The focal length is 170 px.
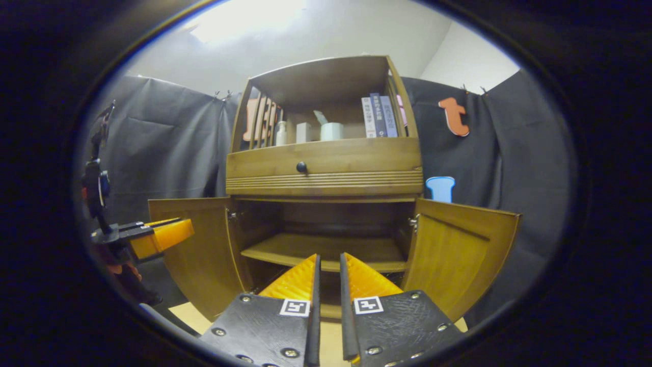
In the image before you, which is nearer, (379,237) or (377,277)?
(377,277)

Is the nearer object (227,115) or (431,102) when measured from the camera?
(431,102)

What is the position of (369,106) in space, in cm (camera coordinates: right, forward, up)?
(15.3, 51.3, 33.2)

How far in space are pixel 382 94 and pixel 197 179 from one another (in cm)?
113.3

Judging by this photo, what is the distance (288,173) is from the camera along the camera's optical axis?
0.345 meters

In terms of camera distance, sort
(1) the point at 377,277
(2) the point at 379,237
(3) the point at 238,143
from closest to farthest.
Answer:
(1) the point at 377,277, (3) the point at 238,143, (2) the point at 379,237

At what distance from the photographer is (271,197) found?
371mm

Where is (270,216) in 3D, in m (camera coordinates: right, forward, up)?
(-0.239, 0.648, -0.141)

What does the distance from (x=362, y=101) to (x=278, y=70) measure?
34.3 cm

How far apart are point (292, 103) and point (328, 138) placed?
412 mm

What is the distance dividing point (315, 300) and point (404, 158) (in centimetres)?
30.0

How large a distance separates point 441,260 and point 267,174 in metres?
0.383

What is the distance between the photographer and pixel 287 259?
0.417m

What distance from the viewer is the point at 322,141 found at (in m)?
0.329

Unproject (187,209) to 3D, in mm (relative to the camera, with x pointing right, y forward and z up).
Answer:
(-304, 259, -54)

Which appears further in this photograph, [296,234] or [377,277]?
[296,234]

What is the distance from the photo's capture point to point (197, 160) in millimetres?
786

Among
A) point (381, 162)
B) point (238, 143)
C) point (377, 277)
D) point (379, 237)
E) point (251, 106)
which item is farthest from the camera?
point (251, 106)

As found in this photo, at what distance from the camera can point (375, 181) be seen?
11.94 inches

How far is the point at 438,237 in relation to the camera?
0.189 m

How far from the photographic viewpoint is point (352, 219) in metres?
0.666

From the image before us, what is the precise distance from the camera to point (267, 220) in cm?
62.3

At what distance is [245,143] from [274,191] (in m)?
0.659
